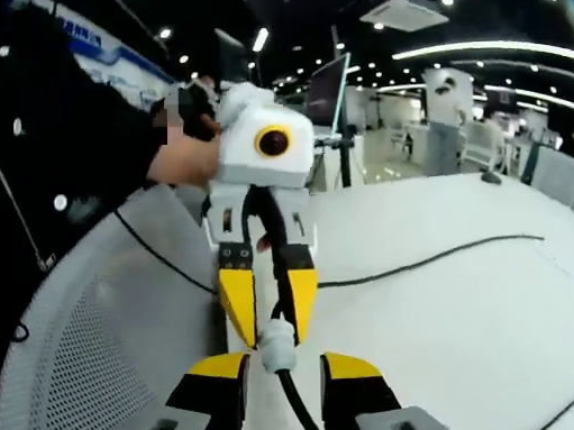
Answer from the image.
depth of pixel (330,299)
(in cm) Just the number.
27.9
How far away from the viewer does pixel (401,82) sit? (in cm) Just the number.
406.3
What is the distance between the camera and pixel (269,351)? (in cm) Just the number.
11.3
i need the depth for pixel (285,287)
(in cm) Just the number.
15.5
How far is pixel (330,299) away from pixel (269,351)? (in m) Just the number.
0.181
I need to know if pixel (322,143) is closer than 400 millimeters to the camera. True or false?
false
